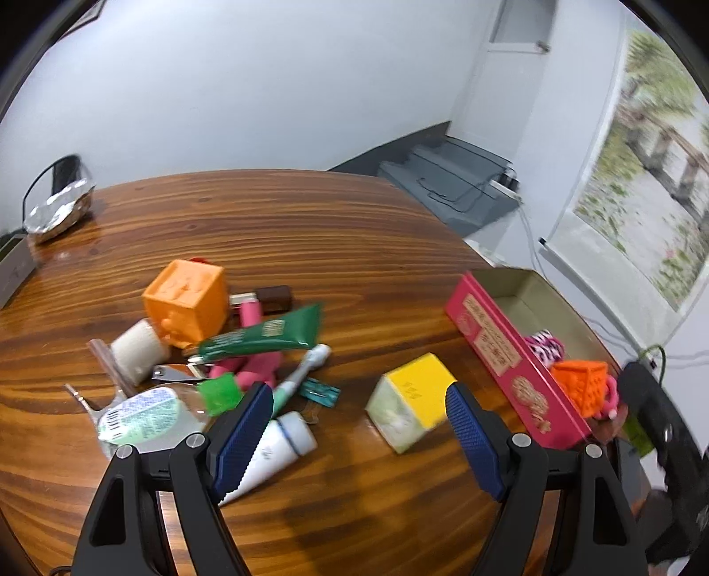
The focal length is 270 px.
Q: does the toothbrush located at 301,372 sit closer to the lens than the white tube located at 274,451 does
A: nope
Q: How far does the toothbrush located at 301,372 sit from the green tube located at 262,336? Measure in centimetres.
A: ~5.5 cm
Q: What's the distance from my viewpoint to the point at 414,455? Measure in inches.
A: ~7.1 in
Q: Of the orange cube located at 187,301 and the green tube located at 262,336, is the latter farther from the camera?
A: nope
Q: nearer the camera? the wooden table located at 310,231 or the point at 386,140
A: the wooden table located at 310,231
